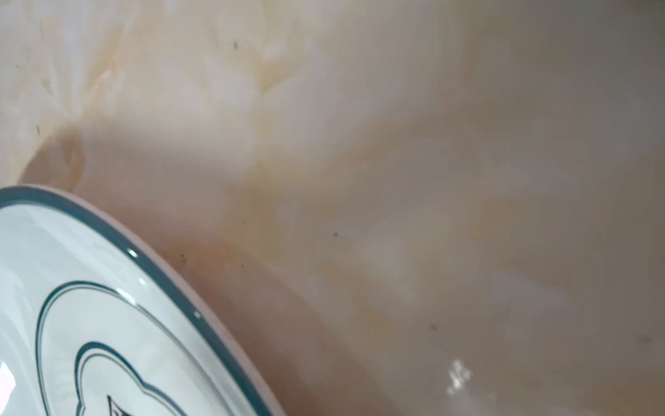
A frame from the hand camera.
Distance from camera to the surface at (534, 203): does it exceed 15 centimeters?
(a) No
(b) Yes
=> (a)
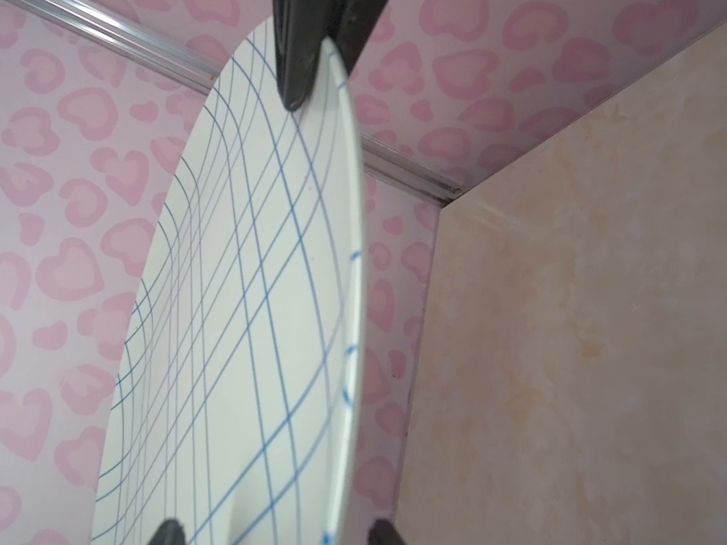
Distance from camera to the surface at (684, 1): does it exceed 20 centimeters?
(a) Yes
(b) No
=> (a)
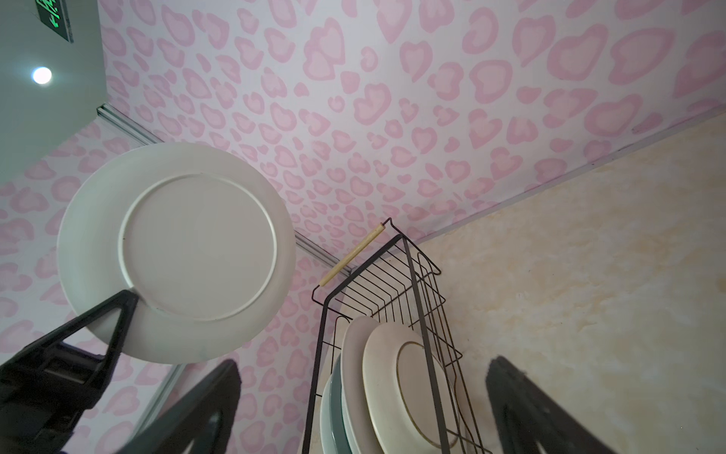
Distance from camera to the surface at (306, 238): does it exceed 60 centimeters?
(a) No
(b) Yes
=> (b)
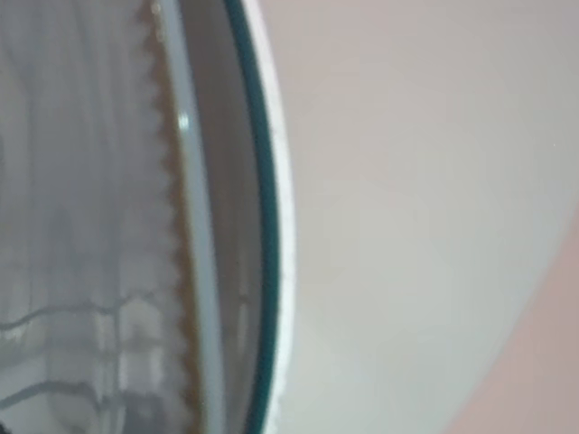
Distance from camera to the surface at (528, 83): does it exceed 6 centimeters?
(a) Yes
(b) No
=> (a)
